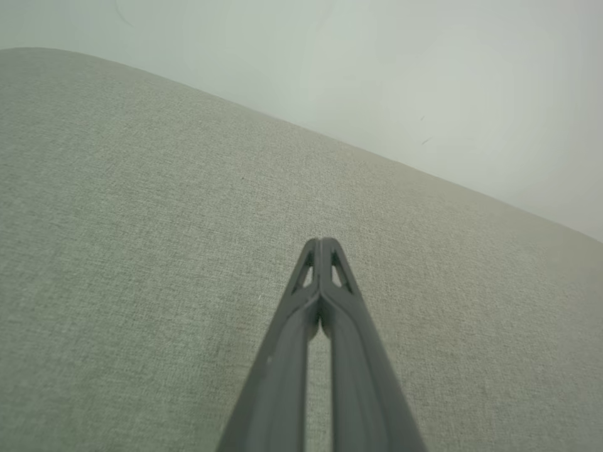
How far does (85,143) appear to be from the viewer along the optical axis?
9.00 inches

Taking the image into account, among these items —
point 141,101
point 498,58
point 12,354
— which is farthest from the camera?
point 498,58

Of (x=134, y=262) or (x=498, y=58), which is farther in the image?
(x=498, y=58)

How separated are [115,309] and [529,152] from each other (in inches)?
25.66

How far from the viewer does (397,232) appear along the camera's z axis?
271 millimetres

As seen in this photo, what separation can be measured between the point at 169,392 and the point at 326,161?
0.25 m

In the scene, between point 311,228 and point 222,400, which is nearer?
point 222,400

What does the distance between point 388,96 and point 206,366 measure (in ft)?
1.56

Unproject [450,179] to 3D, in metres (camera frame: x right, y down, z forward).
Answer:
(0.285, -0.089, 0.572)

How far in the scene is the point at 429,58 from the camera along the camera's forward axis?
0.45m

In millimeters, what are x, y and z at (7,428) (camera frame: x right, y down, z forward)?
(-109, 75, 112)

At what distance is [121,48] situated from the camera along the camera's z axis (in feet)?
1.54

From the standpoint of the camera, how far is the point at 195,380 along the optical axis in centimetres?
14.4

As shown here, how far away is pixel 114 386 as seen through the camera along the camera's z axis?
13.4 cm

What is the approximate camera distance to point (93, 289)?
0.16m

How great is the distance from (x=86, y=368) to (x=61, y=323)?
2.5cm

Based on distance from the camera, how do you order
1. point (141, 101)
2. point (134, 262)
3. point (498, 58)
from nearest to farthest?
1. point (134, 262)
2. point (141, 101)
3. point (498, 58)

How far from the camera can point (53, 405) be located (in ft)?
0.40

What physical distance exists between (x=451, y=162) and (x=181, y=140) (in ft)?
1.56

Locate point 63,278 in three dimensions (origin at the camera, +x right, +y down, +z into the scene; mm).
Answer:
(-119, 26, 155)

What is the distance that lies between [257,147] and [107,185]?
13.7 centimetres

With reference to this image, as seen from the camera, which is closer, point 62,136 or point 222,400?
point 222,400

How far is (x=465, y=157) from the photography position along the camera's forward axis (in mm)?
542
